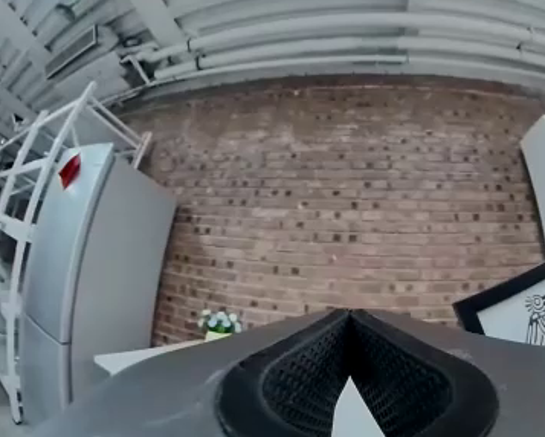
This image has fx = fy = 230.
Of the two, point <319, 145> and point <379, 384>, the one nearest the camera is point <379, 384>.
The z-distance from the camera to point <409, 119> is 1.136 m.
The segment joining point <409, 119> and point <379, 384> has a length of 1.461 m.
